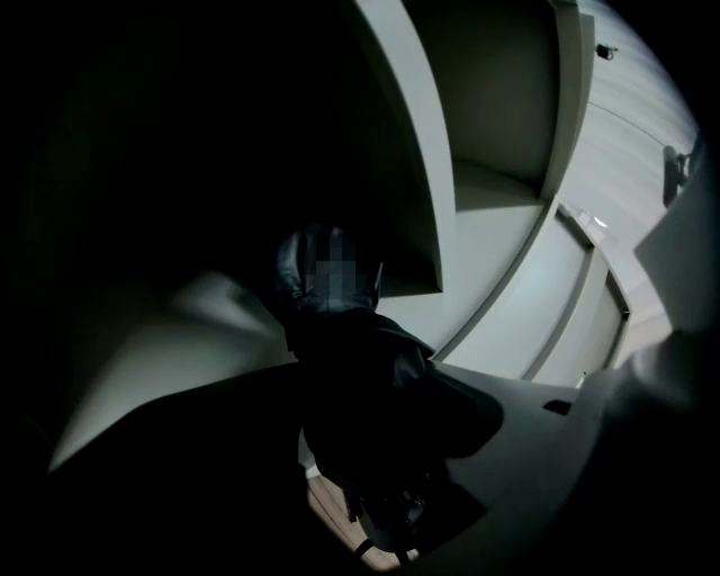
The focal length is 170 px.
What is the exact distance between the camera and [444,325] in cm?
18.7

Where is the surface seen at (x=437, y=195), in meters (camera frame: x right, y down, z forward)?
(0.044, -0.051, 0.084)

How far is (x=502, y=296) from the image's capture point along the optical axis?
6.55 inches

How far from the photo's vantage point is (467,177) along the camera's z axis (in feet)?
0.785

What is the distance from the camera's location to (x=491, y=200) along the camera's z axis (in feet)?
0.695

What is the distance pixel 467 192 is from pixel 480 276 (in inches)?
5.85

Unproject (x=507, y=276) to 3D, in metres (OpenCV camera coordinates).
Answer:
(0.182, -0.011, 0.170)

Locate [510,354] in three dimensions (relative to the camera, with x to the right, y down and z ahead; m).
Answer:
(0.174, 0.081, 0.150)

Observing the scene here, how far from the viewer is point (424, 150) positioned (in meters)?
0.062

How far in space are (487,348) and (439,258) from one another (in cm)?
12.4

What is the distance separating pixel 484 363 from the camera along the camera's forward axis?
0.156 metres

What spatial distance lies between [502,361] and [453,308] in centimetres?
8.6

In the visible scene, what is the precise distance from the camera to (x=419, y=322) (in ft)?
0.666

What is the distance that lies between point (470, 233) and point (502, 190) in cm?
10.4

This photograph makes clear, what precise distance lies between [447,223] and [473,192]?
206mm

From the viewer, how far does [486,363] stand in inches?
6.13

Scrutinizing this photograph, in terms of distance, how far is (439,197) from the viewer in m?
0.086
